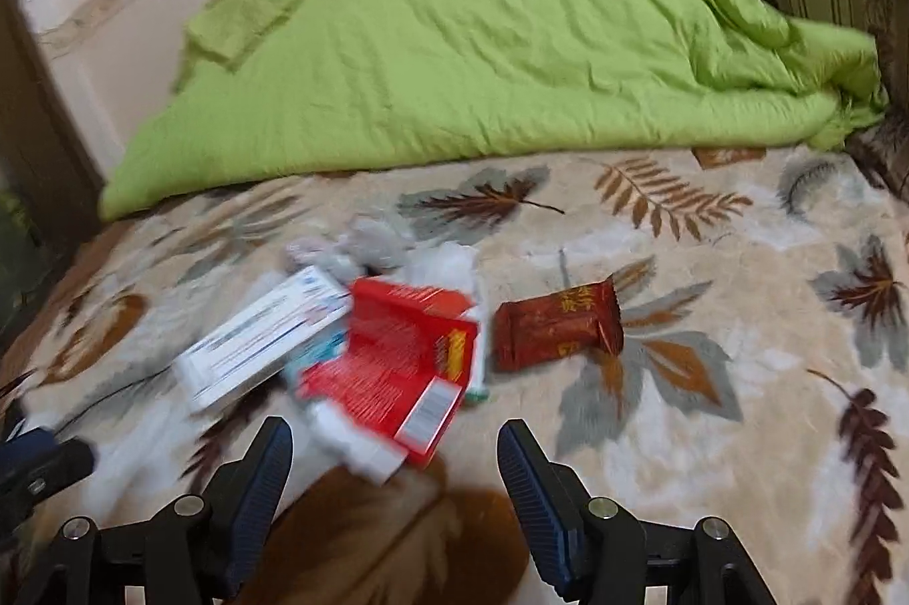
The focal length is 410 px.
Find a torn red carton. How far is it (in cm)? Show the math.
Position in the image: (402, 374)
Edge pixels: (360, 426), (437, 288)
Apparent size = sqrt((437 - 360)**2 + (426 - 288)**2) = 158 px
Actual size ~ 7.5 cm
Distance = focal length * actual size / apparent size = 410 * 7.5 / 158 = 19.5 cm
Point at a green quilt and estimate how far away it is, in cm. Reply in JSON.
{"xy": [540, 12], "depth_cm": 39.2}
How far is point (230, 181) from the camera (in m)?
0.492
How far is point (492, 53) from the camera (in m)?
0.412
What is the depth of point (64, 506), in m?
0.204
